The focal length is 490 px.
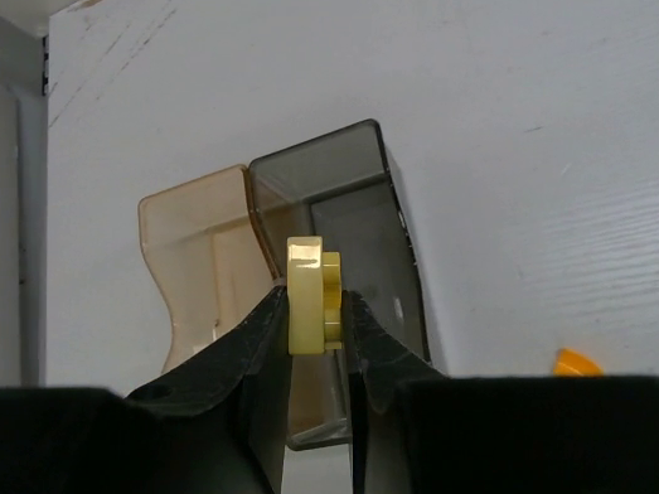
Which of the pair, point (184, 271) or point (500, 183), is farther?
point (184, 271)

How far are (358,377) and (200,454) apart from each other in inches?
1.51

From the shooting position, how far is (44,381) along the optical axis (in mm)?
401

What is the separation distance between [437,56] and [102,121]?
0.963ft

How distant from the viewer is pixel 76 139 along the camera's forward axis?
443 millimetres

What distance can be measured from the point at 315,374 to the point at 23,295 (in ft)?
1.24

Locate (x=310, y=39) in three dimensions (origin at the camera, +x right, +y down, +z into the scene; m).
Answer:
(-0.014, -0.156, 0.369)

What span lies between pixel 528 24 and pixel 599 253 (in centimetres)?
15.2

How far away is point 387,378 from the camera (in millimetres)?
80

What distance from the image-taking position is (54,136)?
1.490ft

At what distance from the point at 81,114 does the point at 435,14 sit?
32.2 cm

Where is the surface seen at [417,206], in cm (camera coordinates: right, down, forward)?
(5.6, -2.6, 31.1)

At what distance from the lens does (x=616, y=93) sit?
0.28 metres

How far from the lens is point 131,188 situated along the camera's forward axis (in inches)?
15.94

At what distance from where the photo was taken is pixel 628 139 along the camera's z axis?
27.4 centimetres

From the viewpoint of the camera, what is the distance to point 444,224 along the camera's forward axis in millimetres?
302

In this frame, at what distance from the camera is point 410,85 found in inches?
13.02

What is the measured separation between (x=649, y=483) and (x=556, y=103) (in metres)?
0.30

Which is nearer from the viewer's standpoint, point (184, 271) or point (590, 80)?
point (590, 80)

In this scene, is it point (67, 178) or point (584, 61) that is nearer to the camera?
point (584, 61)

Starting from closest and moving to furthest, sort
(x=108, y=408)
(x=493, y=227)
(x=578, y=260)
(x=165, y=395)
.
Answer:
(x=108, y=408), (x=165, y=395), (x=578, y=260), (x=493, y=227)

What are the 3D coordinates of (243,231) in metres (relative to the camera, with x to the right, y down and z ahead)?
(-0.061, -0.011, 0.355)

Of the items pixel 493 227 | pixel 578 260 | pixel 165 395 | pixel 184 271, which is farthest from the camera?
pixel 184 271
